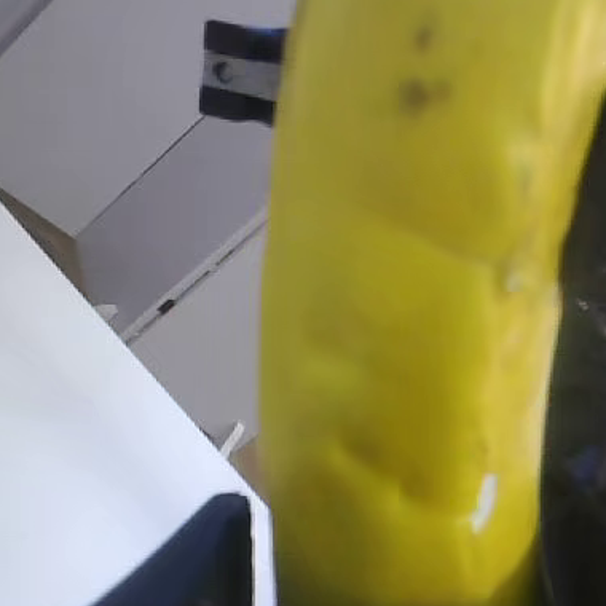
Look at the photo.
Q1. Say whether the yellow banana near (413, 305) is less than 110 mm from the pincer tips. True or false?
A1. true

